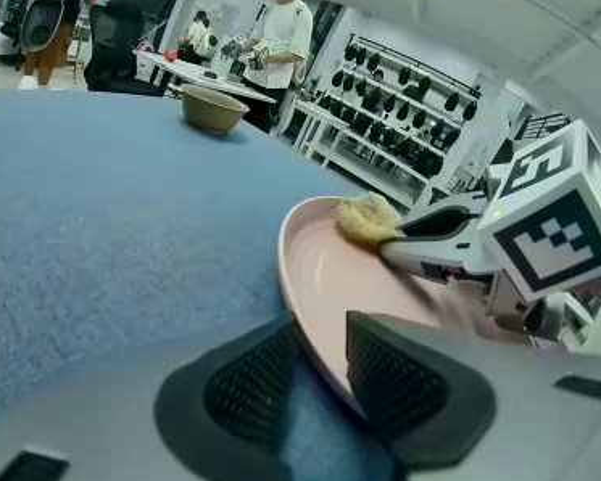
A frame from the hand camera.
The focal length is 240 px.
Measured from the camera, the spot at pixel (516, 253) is 109 mm away.
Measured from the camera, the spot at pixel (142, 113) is 285 mm away.
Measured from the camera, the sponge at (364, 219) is 240 mm away.
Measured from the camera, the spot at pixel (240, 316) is 143 mm away.
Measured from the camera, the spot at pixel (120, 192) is 167 mm away.
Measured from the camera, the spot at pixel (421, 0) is 1946 mm away.
